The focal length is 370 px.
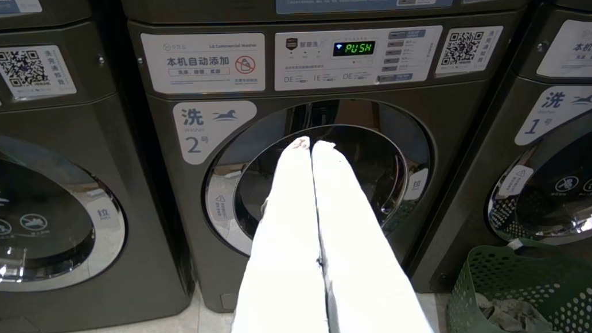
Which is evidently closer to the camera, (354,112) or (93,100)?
(93,100)

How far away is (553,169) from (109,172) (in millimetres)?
1025

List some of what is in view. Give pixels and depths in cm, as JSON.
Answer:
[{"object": "green laundry basket", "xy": [580, 306], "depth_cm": 115.4}]

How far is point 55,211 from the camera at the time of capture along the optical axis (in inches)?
31.74

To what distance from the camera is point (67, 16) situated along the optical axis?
0.55 meters

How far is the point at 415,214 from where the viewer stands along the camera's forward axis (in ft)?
3.40

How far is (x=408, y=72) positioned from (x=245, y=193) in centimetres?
42.6

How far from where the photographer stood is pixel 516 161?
35.49 inches

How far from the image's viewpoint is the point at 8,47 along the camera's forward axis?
548mm

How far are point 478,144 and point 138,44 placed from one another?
2.485 feet

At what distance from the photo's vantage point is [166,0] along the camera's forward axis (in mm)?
540

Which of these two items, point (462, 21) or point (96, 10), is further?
point (462, 21)

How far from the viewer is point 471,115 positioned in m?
0.82

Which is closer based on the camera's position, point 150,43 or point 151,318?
point 150,43

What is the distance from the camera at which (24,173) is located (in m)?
0.72

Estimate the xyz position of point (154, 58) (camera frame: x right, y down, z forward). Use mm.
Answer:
(-231, -175, 603)

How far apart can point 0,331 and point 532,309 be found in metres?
1.72

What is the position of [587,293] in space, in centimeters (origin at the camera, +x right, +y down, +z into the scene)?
(86.0, 37.7, 114.1)
